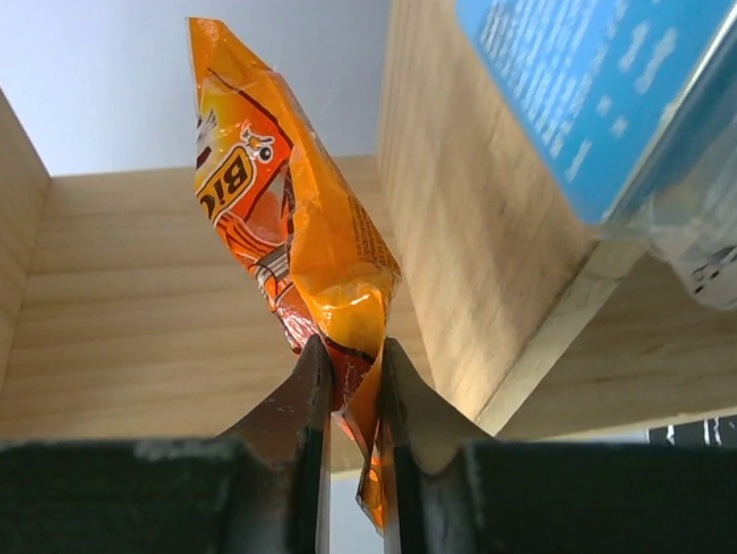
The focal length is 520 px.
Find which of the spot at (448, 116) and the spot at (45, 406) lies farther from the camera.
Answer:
spot at (45, 406)
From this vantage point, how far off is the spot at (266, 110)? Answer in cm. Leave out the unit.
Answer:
16.2
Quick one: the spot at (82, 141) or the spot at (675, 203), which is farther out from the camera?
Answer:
spot at (82, 141)
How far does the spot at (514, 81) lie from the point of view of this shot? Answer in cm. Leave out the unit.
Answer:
9.7
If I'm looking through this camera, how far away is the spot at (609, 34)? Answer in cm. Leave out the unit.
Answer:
6.9
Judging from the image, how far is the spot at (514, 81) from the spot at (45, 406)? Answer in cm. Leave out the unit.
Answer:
23.6
